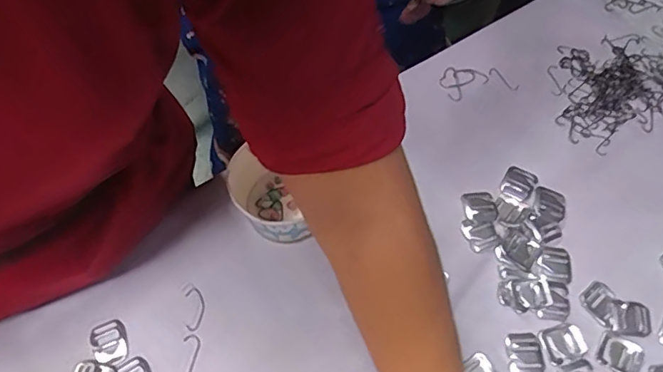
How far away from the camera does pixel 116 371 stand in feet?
1.426

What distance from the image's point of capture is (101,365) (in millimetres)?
436

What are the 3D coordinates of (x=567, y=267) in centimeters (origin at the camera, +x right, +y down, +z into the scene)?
(22.1, 7.7, 47.6)

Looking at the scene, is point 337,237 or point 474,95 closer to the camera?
point 337,237

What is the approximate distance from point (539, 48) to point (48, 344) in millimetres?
593

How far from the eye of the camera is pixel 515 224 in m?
0.485

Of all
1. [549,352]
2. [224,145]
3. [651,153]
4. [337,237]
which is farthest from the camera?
[224,145]

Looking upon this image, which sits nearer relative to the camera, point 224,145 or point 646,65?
point 646,65

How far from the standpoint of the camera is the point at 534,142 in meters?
0.538

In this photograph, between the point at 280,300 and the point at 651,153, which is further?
the point at 651,153

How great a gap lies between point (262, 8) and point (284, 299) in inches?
12.56

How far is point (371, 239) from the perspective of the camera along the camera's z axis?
0.278 m

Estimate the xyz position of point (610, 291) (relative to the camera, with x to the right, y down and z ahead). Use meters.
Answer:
(0.255, 0.097, 0.466)

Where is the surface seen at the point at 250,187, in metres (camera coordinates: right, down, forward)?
(-0.083, 0.001, 0.520)

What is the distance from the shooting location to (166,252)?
479mm

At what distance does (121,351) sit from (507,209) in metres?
0.381

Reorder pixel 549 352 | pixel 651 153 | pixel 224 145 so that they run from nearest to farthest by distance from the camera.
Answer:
pixel 549 352, pixel 651 153, pixel 224 145

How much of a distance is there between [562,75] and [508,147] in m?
0.119

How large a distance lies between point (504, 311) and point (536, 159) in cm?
16.5

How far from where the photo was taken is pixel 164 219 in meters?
0.492

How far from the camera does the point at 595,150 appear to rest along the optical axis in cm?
53.6

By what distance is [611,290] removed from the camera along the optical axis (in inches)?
18.39

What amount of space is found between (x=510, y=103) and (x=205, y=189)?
1.123 ft
